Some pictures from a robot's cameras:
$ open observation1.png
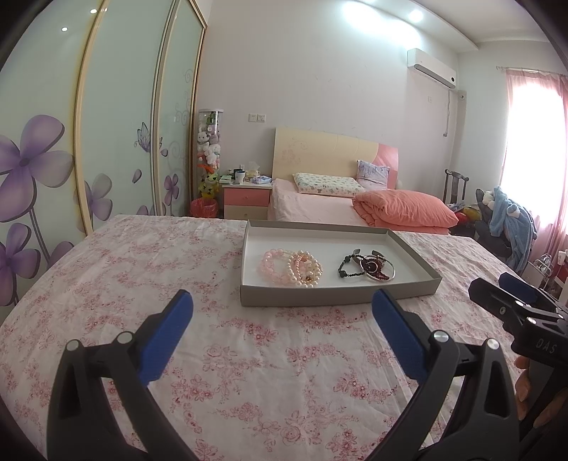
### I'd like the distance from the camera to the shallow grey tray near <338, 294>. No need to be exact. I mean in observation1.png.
Looks like 0.3 m.

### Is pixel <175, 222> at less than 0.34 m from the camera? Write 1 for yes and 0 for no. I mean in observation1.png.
0

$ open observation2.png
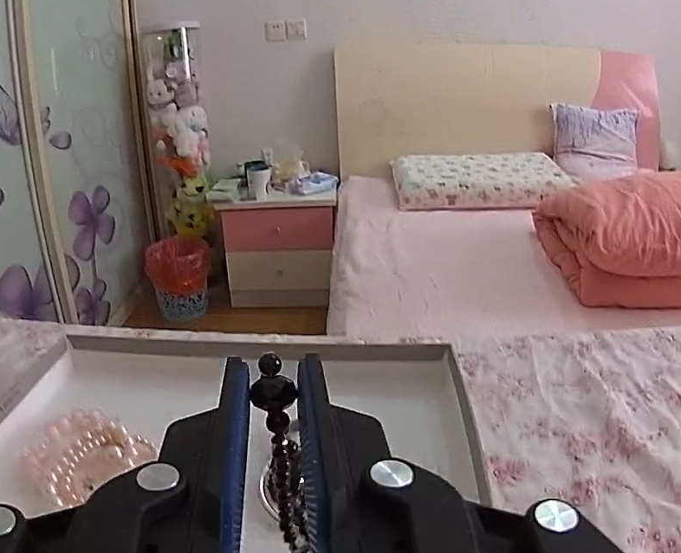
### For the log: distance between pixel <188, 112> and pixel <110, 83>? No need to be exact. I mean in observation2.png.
Around 0.3 m, point to point.

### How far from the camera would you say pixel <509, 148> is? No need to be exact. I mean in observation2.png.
Maybe 2.1 m.

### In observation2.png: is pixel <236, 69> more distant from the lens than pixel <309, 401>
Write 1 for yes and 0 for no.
1

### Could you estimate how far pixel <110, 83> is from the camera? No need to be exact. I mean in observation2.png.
1.9 m or so.

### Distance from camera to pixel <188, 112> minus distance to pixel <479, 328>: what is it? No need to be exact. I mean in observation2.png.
by 0.9 m

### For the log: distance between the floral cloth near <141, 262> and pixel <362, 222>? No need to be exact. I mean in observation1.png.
1.4 m

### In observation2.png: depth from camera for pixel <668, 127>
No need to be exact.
It's 2.2 m away.

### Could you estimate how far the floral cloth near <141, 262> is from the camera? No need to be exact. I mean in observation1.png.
That's 0.3 m.

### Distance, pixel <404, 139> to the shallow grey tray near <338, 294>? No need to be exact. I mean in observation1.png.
Close to 2.7 m.

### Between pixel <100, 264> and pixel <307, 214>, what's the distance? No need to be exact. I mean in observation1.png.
Estimated: 1.3 m.

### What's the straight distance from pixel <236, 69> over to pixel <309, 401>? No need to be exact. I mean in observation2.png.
Somewhere around 2.3 m.

